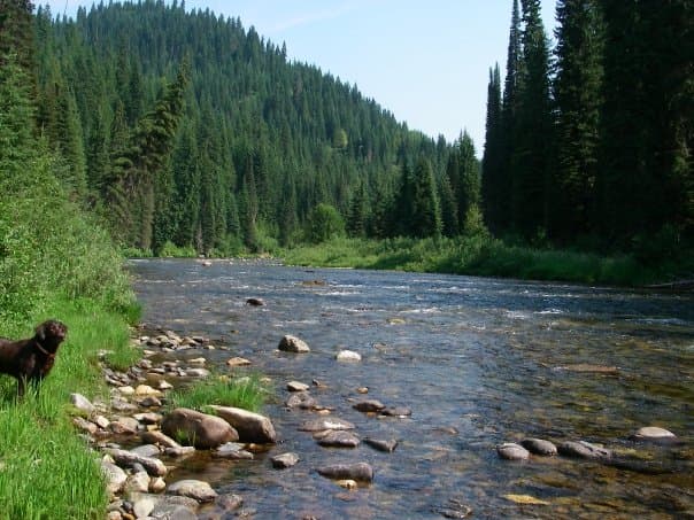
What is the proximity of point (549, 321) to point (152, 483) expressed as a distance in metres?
16.4

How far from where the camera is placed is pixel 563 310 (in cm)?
2362

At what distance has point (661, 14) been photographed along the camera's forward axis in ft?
125

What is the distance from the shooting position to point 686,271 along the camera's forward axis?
33.3 meters

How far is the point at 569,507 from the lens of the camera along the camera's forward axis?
631 centimetres

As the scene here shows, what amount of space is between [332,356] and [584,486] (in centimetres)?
813

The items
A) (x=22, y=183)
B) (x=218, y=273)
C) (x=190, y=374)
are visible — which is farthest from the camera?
(x=218, y=273)

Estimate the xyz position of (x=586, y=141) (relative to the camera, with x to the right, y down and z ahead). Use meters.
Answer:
(19.65, -9.71, 52.84)

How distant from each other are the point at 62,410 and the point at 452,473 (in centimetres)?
458

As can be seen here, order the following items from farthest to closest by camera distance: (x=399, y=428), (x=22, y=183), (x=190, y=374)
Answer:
(x=22, y=183), (x=190, y=374), (x=399, y=428)

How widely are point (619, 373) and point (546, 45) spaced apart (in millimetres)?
56055

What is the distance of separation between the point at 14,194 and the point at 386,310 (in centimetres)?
1339

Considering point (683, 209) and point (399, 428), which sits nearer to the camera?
point (399, 428)

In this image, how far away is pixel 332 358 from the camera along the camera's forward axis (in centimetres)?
1426

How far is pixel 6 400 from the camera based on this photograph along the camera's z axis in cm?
704

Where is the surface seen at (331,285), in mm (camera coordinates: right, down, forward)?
(-912, 1486, 37875)

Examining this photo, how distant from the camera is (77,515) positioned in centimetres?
502

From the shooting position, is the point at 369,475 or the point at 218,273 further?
the point at 218,273

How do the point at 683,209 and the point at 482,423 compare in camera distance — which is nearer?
the point at 482,423

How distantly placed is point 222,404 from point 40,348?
105 inches

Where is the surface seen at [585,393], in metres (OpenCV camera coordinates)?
(4.13, 2.31, 11.16)

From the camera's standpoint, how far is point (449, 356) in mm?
14812

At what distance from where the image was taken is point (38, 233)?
15.3 m
